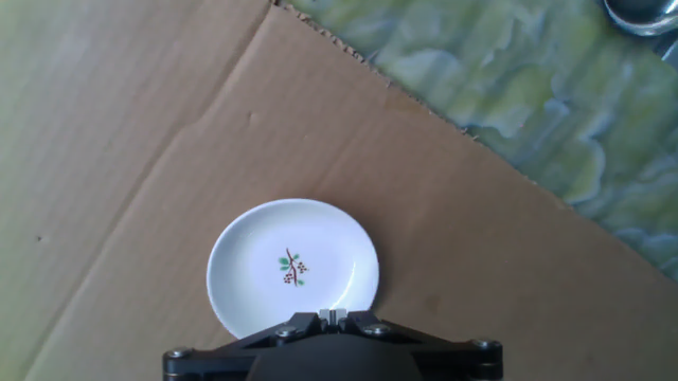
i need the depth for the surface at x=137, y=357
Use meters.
I'd say 0.305 m.
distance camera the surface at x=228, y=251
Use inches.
Approximately 11.0 in.
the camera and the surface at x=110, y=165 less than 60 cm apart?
yes
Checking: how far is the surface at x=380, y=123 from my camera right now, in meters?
Around 0.285 m.
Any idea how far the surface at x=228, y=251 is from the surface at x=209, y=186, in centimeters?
The distance is about 3.9 cm.
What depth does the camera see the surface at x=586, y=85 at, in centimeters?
Roughly 30.5 cm.
